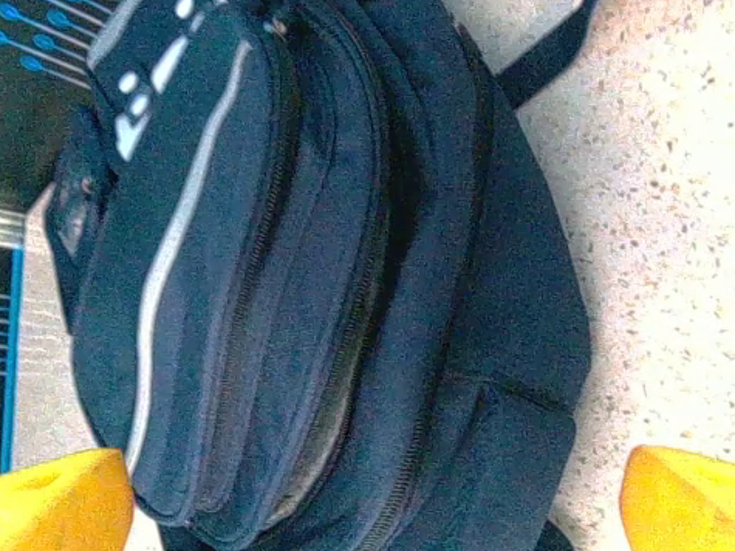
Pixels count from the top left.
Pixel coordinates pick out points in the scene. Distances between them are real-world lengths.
How far is point (158, 220) to point (610, 458)?
Answer:
I get 22.0 cm.
How far is point (478, 440) to point (47, 544)?
Answer:
I get 16.0 cm.
How far is point (153, 71) to point (474, 47)?
Answer:
I get 21.3 cm.
Between point (47, 544) and point (362, 189), what's closest to the camera?
Answer:
Point (47, 544) is nearer the lens.
